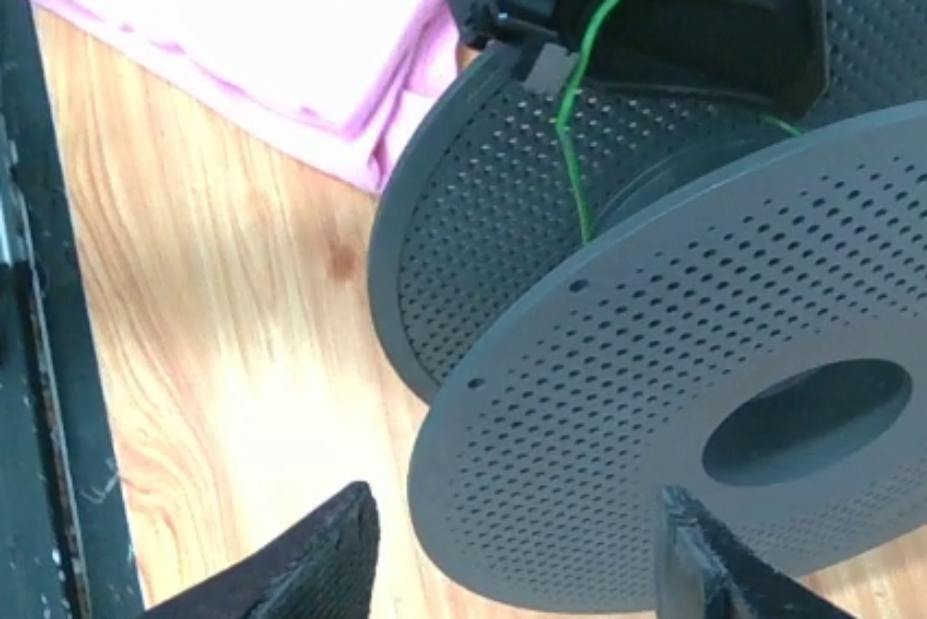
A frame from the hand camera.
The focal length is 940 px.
If you faced the camera, which of your ears, right or left, would be nearer to the flange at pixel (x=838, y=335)? left
Would rotating the camera to the right push the flange further from the centre of view? no
